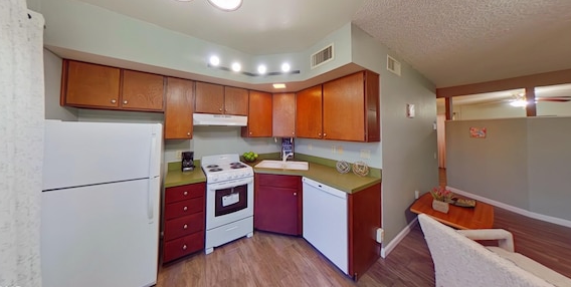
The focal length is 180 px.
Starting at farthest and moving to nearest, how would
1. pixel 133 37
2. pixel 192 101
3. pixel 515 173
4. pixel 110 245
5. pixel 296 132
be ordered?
pixel 515 173 → pixel 296 132 → pixel 192 101 → pixel 133 37 → pixel 110 245

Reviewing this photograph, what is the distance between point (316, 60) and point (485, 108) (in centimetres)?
703

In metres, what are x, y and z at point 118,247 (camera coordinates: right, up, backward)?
(-1.37, -0.84, -1.35)

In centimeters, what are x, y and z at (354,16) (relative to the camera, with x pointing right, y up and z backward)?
(60, 114, -162)

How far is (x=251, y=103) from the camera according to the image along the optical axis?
2.61m

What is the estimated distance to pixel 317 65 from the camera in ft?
6.70

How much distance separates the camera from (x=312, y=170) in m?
2.39

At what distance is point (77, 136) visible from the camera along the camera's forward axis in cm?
120

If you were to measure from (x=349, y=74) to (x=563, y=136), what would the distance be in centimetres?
375

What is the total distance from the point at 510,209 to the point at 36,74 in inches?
249

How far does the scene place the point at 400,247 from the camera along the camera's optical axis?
2259mm

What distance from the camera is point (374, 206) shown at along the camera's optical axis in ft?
6.45

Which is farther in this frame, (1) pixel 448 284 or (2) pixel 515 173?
(2) pixel 515 173

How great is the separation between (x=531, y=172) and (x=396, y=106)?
3051mm

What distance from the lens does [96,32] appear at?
1.41 meters

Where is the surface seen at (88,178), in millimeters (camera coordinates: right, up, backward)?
(-1484, -258, -1238)

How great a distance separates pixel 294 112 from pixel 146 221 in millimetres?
2190

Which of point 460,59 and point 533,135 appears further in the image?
point 533,135

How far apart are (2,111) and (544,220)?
6172 mm

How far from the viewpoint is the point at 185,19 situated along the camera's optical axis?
1.60 m

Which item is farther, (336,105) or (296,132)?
(296,132)

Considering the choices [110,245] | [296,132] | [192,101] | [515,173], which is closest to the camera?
[110,245]

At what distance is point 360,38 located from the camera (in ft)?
5.88
